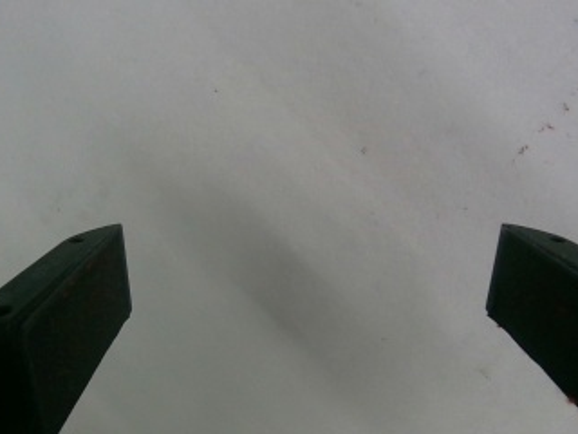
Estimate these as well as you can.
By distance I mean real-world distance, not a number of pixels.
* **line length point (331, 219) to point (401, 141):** 3.8 centimetres
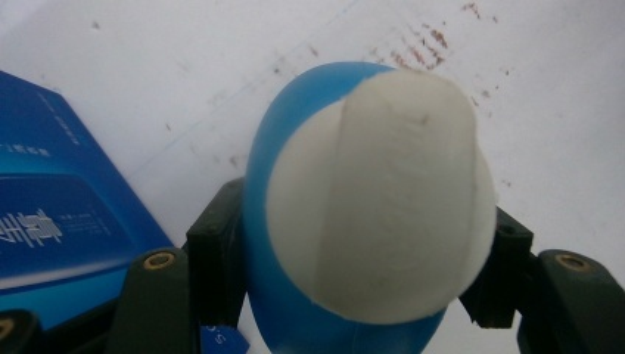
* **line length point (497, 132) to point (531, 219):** 6.9 centimetres
